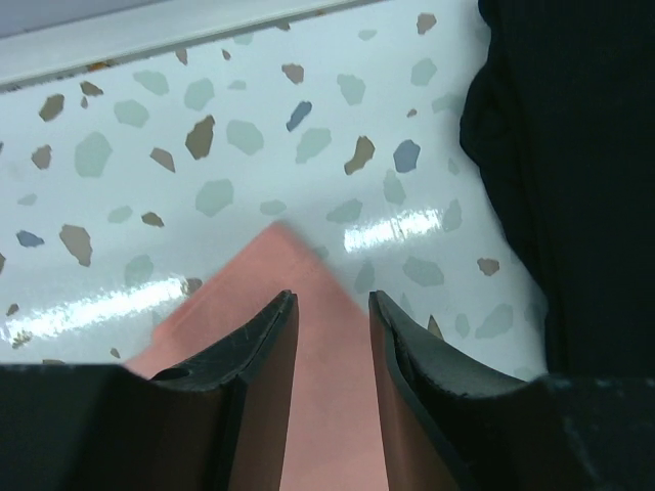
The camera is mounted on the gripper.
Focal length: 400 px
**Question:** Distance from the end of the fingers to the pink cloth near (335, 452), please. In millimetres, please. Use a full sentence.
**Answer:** The gap from the gripper tips to the pink cloth is around 88 mm.

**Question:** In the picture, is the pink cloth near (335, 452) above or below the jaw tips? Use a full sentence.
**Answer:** In the picture, the pink cloth near (335, 452) is below the jaw tips.

